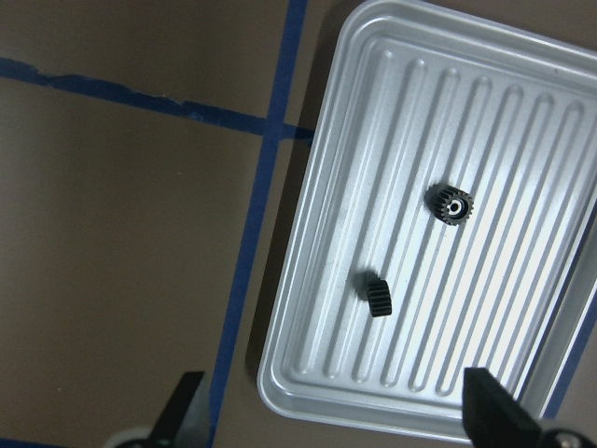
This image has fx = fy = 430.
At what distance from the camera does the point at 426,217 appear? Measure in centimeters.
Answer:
From where the picture was taken, the point at 426,217 is about 26.7 cm away.
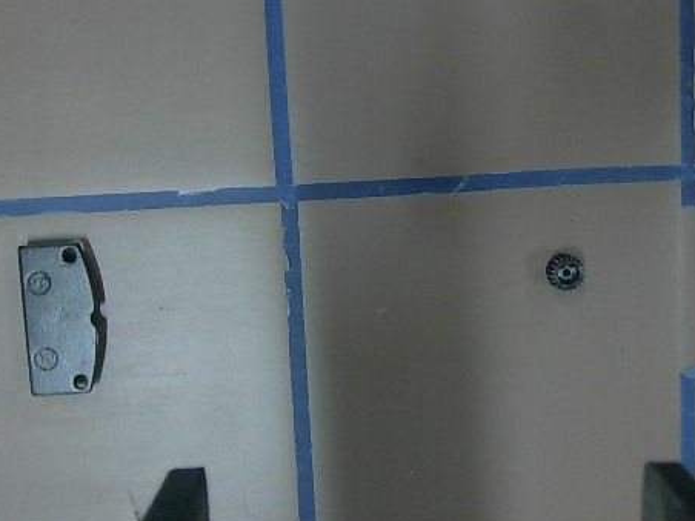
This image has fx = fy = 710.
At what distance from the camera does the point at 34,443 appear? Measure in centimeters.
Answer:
From where the picture was taken, the point at 34,443 is about 43.9 cm away.
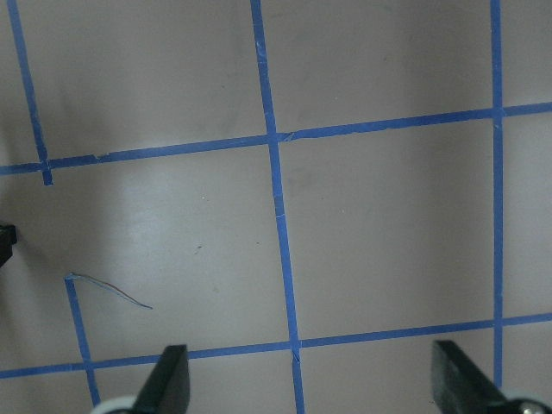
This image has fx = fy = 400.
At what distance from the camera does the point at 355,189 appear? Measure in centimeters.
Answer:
From where the picture was taken, the point at 355,189 is about 43.6 cm away.
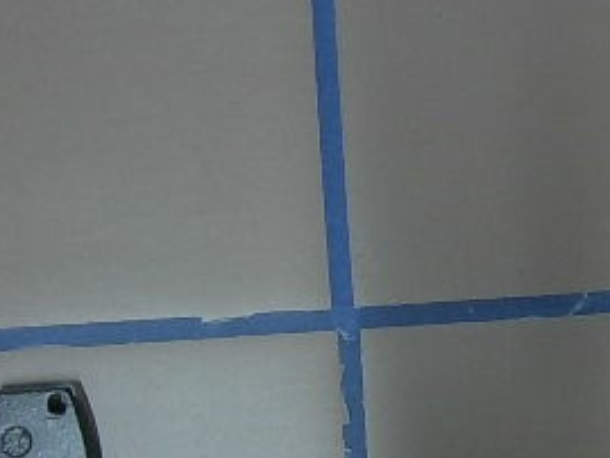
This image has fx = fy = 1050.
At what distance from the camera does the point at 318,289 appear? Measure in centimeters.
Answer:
From where the picture was taken, the point at 318,289 is about 46.6 cm away.
